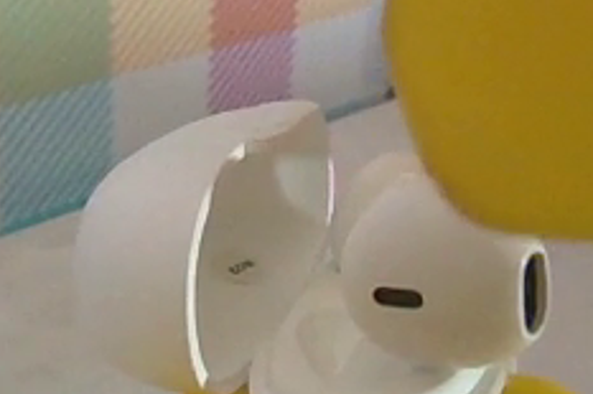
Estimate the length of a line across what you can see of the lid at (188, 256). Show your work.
Real span: about 2.8 cm
Opposite edges: (117, 366), (289, 102)
Span in pixels = sqrt((289 - 117)^2 + (366 - 102)^2) = 315 px
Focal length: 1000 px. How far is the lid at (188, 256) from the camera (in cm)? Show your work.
Depth = focal length * real span / span in pixels = 1000 * 2.8 / 315 = 8.9 cm
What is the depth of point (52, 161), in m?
0.68
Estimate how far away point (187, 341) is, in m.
0.07
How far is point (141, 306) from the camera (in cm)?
7.7
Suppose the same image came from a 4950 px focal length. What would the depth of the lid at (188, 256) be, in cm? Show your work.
Depth = focal length * real span / span in pixels = 4950 * 2.8 / 315 = 44.0 cm
